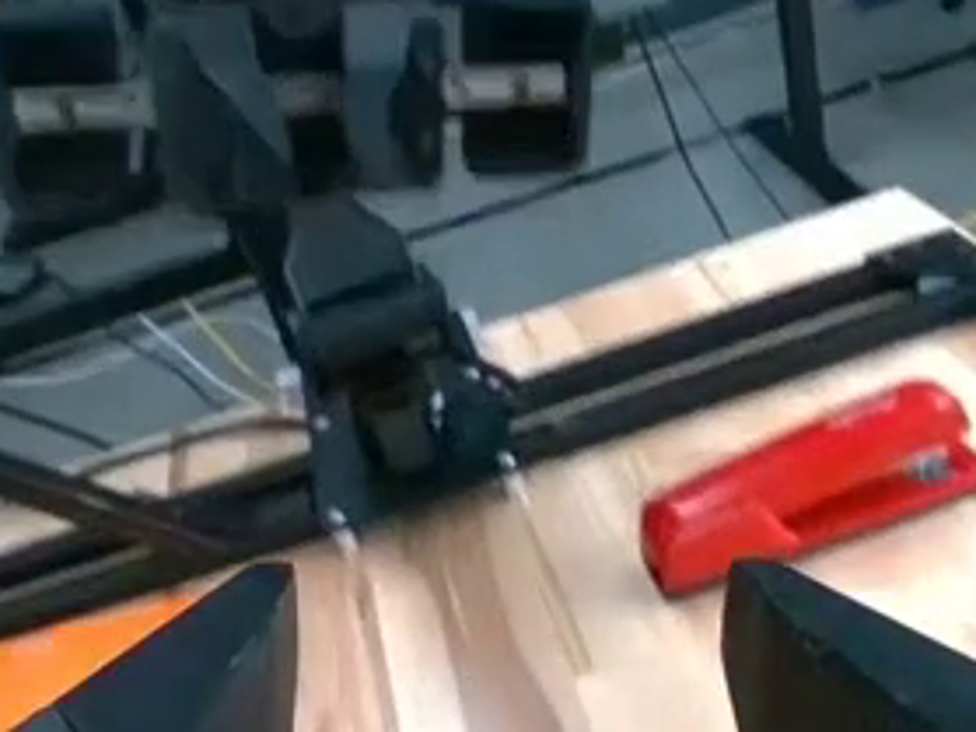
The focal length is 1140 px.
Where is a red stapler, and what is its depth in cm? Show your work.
Location: (872, 464)
Edges: (644, 550), (967, 426)
Apparent span = sqrt((967 - 644)**2 + (550 - 426)**2) = 346 px
True span ~ 16.8 cm
Distance from the camera = focal length * true span / apparent span = 1140 * 16.8 / 346 = 55.4 cm
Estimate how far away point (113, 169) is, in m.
0.345
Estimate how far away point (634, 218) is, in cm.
277.1
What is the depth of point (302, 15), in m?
0.328
